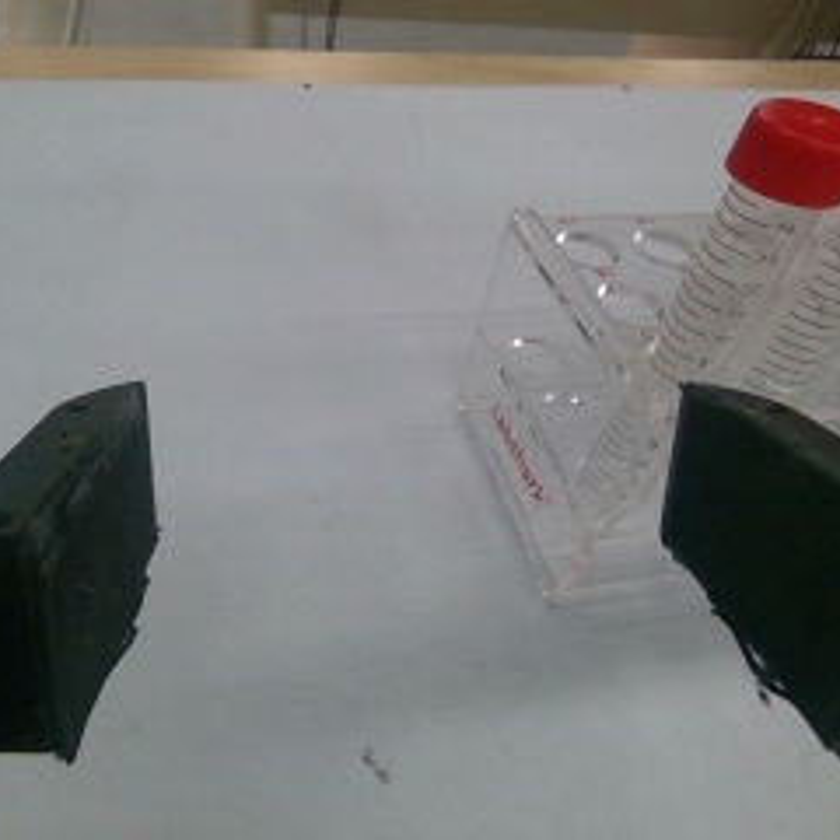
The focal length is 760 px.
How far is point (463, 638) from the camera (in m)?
0.194
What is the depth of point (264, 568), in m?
0.202
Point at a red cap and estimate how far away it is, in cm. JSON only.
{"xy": [803, 148], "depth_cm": 12.5}
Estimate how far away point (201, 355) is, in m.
0.258
